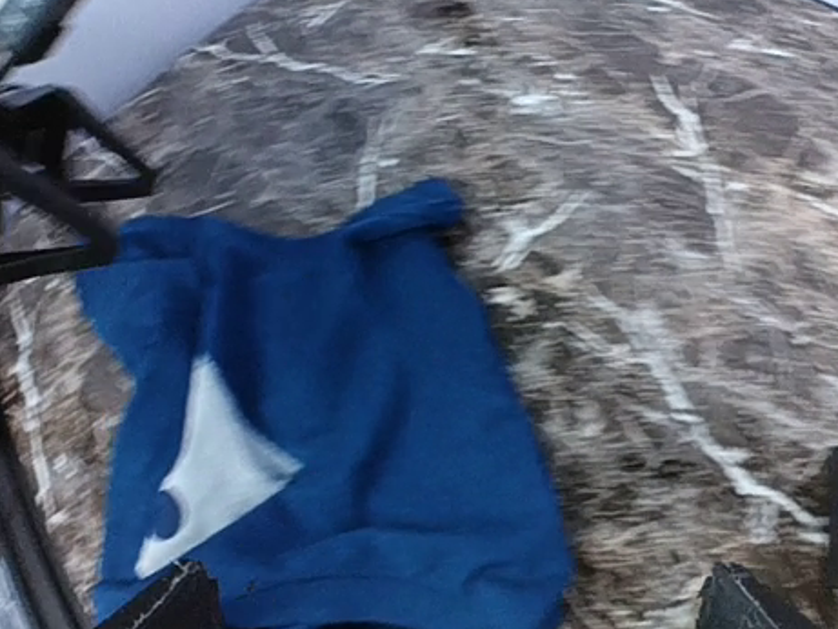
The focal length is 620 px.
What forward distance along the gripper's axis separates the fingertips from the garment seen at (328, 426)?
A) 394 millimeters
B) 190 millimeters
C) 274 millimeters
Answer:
B) 190 millimeters
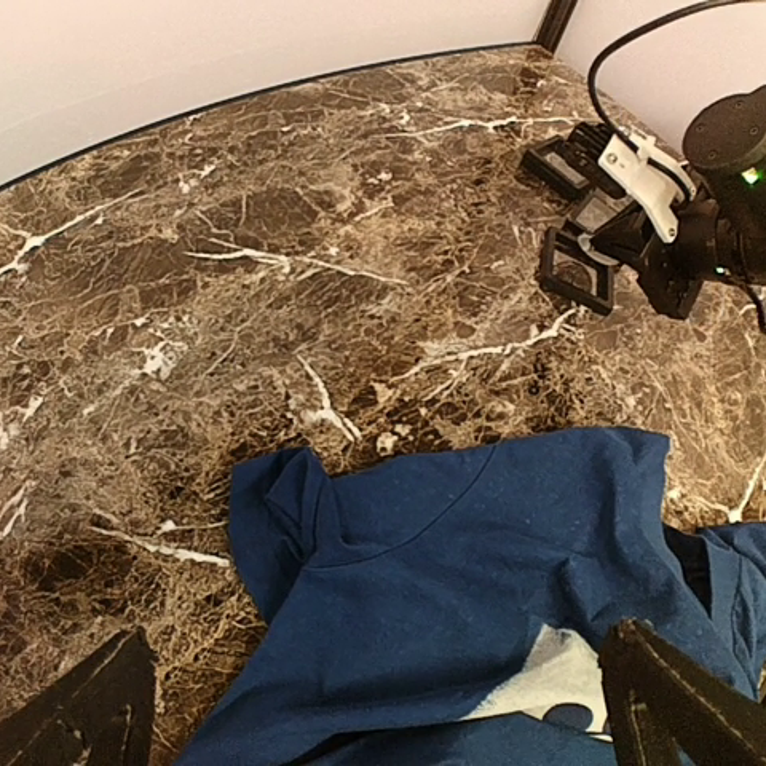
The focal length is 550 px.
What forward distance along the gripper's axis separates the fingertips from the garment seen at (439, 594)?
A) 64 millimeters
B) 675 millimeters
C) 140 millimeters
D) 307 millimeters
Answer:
C) 140 millimeters
